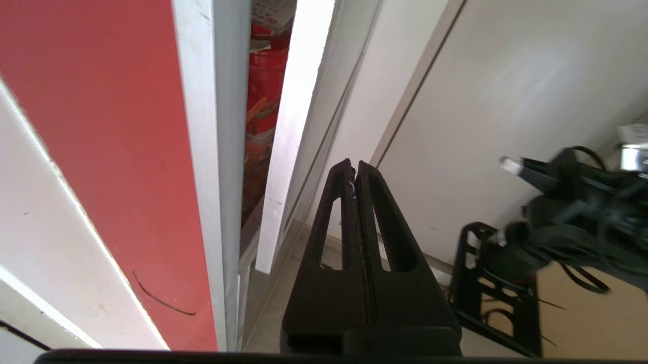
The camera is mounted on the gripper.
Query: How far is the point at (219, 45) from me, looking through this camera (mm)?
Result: ~182 mm
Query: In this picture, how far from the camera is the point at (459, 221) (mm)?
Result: ~1197 mm
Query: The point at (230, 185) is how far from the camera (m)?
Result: ~0.285 m
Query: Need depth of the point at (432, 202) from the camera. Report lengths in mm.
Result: ~1174 mm
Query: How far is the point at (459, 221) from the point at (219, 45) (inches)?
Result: ~46.3 in
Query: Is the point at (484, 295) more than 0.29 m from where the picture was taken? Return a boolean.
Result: true
